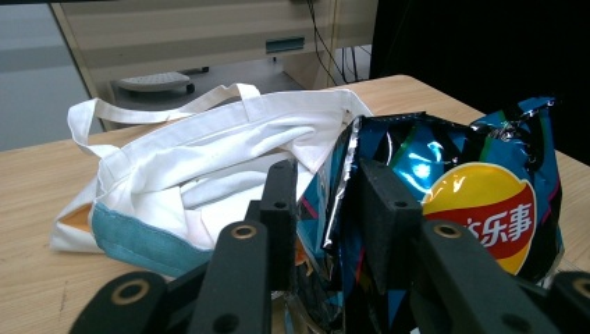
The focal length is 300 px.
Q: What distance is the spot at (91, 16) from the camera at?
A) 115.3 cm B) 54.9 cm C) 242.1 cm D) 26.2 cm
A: A
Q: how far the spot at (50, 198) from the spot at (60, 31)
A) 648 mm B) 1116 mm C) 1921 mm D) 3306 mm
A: B
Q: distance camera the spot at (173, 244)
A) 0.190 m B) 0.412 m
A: A
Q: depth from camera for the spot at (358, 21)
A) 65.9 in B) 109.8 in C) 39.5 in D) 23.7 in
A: A
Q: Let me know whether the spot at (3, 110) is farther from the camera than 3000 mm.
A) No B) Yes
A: A
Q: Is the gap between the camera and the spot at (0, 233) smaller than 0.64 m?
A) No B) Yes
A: B
